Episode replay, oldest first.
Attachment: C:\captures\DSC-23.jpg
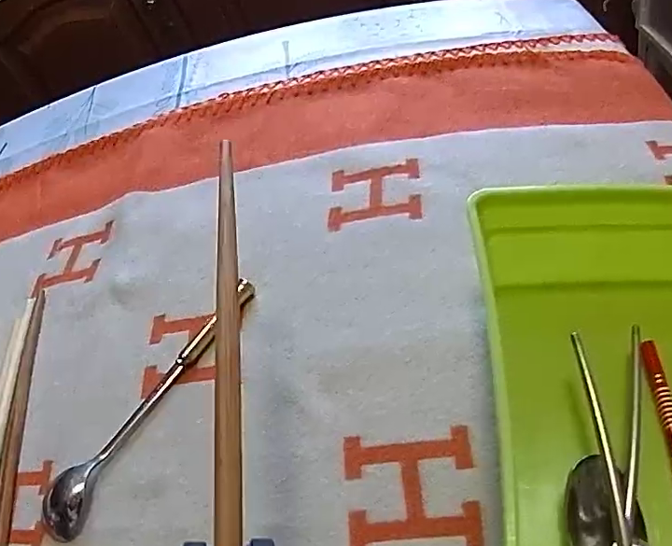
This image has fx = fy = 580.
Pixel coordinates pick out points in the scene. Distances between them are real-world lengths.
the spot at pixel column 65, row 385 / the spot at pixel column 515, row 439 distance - 0.201 m
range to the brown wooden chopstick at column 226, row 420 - 0.136 m
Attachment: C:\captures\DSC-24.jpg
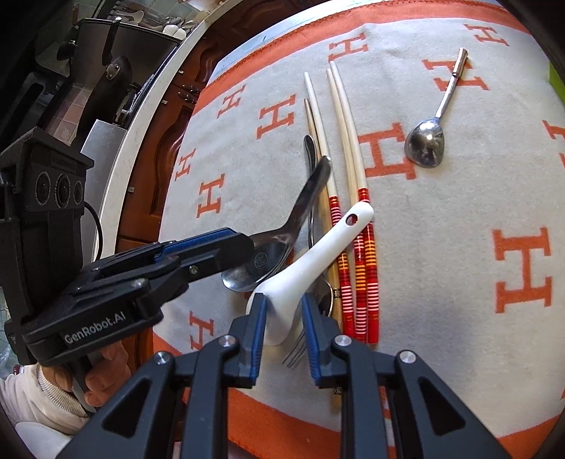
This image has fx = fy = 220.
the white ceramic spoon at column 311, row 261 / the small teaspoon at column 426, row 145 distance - 0.101 m
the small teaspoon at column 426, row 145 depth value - 0.100 m
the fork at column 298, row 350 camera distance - 0.131 m
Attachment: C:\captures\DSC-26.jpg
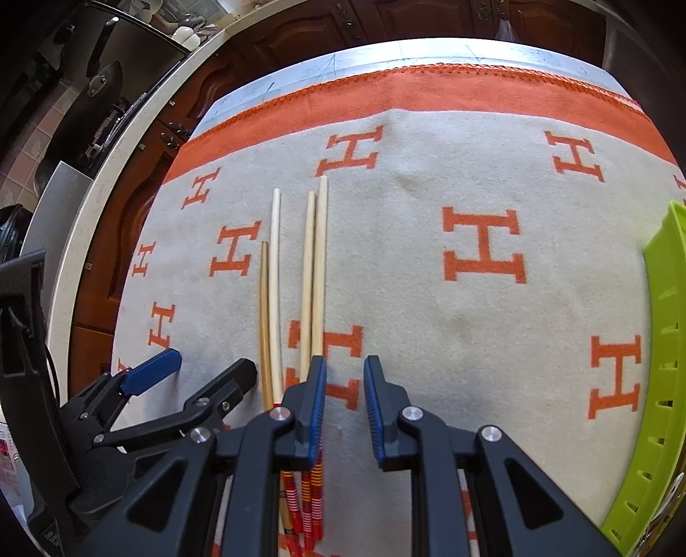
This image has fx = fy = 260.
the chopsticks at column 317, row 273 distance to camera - 0.153 m
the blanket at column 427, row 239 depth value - 0.138 m
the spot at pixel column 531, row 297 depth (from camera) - 0.110 m
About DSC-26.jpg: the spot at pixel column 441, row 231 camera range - 0.136 m
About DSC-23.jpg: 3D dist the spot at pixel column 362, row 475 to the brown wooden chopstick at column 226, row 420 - 0.074 m
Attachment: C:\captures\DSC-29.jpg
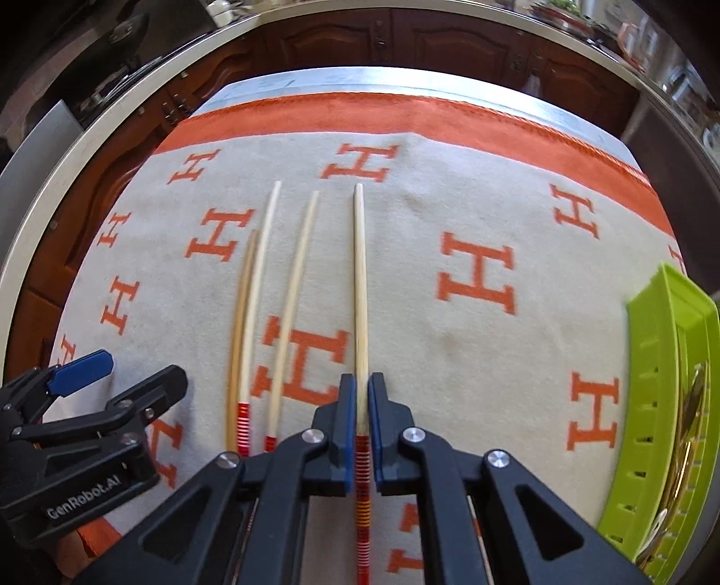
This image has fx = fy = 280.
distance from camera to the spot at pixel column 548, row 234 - 0.152 m
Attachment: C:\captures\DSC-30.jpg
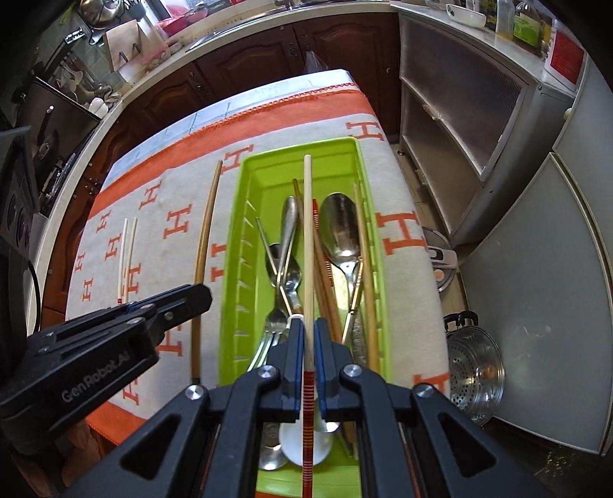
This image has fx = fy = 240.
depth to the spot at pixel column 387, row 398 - 0.064 m
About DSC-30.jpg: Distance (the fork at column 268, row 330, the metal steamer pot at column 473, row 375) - 0.629 m
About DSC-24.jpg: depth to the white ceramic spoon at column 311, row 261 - 0.118 m
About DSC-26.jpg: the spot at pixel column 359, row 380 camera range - 0.131 m
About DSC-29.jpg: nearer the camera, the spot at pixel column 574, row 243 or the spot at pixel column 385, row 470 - the spot at pixel column 385, row 470
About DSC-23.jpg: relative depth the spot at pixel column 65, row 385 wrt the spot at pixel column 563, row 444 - 0.064 m
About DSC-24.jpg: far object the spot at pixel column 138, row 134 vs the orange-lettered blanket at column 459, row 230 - the spot at pixel column 138, row 134
